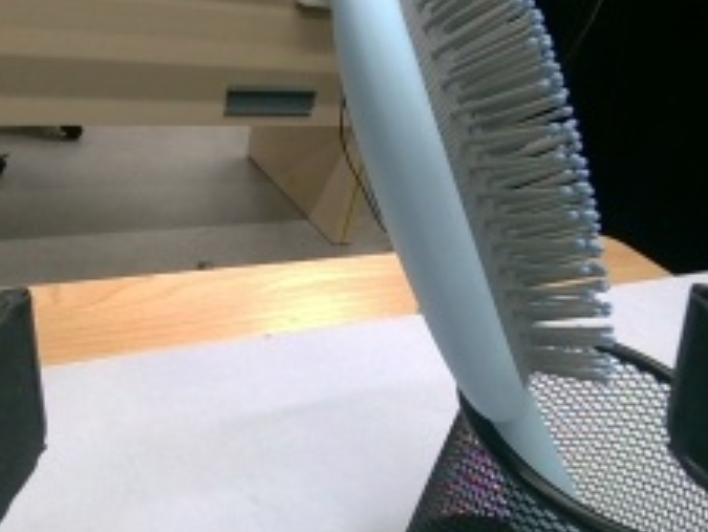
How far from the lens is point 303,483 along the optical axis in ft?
0.912

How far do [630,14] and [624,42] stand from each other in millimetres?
52

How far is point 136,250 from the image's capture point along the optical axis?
154.4 centimetres

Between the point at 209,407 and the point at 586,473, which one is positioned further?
the point at 209,407

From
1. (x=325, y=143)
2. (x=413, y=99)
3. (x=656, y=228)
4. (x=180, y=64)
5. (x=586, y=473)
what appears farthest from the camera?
(x=325, y=143)

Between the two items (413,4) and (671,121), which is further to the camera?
(671,121)

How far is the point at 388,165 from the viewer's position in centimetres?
12.9

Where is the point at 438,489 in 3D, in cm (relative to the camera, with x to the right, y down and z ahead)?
(2.6, 6.9, 21.4)

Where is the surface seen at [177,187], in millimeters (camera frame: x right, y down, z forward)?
(-496, -220, 1874)

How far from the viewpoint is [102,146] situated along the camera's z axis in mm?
1992

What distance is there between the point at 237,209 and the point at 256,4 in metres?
0.631

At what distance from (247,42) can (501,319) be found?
1.328 m

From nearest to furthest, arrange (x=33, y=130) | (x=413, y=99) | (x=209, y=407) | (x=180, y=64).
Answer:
(x=413, y=99), (x=209, y=407), (x=180, y=64), (x=33, y=130)

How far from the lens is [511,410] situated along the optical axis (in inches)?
6.36

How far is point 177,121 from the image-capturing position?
1.403 m

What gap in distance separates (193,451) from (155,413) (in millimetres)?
27

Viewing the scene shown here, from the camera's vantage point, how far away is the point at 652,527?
232 mm

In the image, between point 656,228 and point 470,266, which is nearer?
point 470,266

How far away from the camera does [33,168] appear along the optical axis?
1.776 metres

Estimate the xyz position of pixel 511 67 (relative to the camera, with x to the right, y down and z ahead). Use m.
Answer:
(0.030, -0.039, 0.139)

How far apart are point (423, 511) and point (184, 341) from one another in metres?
0.185

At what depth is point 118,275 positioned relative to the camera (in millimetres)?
1446

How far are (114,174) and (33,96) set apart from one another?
2.077ft
